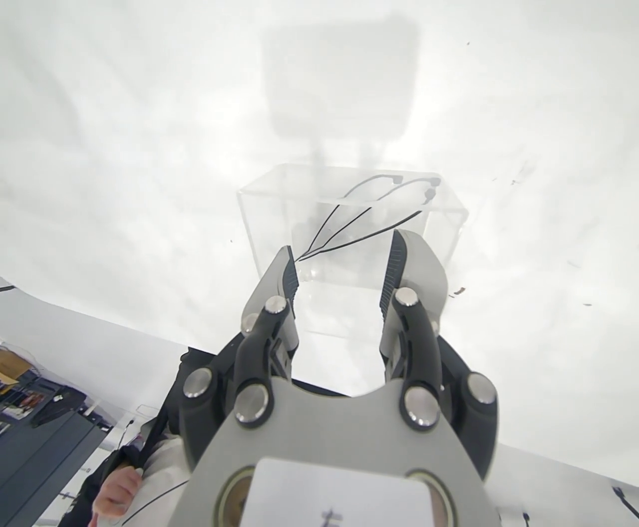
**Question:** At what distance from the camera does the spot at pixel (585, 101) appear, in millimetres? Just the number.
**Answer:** 94

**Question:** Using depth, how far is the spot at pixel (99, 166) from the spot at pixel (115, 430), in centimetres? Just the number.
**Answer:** 559.7

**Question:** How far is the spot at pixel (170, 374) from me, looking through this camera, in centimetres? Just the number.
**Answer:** 223.1

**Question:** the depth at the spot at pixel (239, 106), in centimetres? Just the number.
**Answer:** 11.8

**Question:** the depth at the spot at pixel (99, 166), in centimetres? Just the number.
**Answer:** 15.5

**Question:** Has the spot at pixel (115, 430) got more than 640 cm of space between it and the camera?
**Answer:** No.

